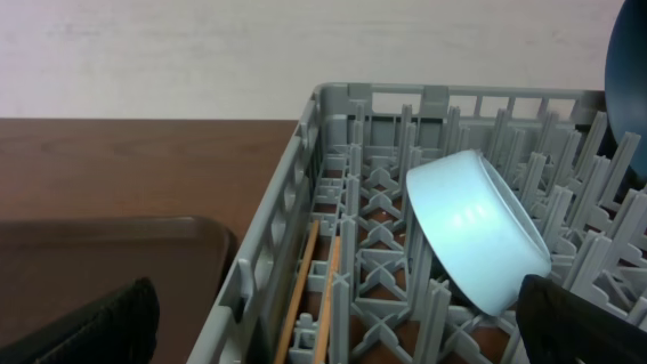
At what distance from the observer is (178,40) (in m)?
0.55

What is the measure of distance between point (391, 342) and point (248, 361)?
99mm

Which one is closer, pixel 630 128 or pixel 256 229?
pixel 256 229

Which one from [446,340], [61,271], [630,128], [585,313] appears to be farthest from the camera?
[630,128]

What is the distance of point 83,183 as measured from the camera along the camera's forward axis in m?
0.46

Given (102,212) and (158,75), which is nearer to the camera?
(102,212)

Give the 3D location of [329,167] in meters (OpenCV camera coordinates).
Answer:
(0.008, -0.019, 0.475)

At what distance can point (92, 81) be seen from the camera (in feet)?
1.95

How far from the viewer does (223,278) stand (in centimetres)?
32.4

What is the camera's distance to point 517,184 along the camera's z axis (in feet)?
1.36

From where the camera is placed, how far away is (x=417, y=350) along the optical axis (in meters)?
0.23

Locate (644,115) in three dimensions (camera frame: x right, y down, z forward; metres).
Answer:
(0.324, -0.067, 0.363)

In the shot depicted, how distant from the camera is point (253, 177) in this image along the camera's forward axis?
0.47m

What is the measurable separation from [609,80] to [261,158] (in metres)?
0.42

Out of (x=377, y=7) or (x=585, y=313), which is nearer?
(x=585, y=313)

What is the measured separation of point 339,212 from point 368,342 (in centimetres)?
14.9

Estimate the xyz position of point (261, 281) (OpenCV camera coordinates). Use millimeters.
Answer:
(-37, 60, 228)

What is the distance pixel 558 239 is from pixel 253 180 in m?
0.33

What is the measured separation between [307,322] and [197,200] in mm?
226

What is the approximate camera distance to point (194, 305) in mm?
298

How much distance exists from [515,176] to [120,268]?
0.43 m

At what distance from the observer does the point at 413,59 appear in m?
0.55

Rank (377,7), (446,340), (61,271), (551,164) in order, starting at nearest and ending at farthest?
(446,340) → (61,271) → (551,164) → (377,7)
